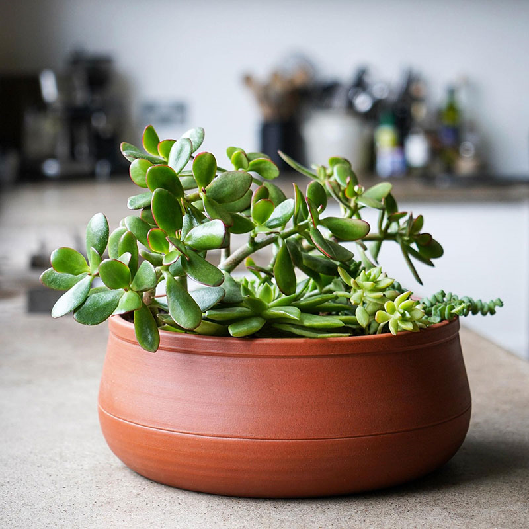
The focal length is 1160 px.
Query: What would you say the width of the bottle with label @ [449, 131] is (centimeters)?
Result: 7.5 cm
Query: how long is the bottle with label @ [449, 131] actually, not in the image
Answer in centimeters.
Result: 31.4 cm
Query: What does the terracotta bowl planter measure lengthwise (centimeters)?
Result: 28.3 cm
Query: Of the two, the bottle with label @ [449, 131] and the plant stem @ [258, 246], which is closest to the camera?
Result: The plant stem
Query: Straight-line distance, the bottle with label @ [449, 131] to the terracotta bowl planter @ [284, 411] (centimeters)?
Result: 343.3 cm
